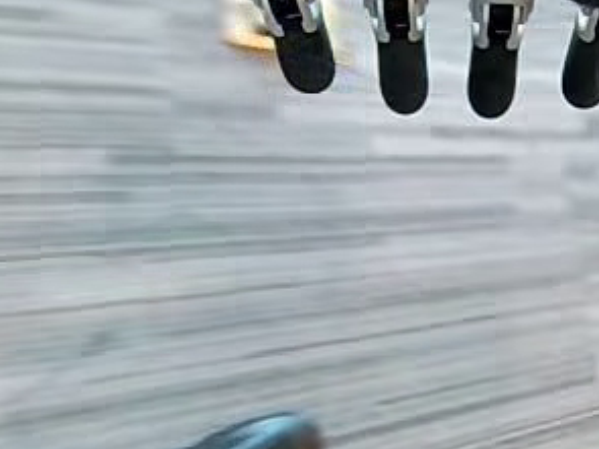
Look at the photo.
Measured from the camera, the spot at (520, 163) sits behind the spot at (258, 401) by 0.12m.
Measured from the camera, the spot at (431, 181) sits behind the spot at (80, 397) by 0.13m.
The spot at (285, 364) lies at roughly 0.61m from the camera.
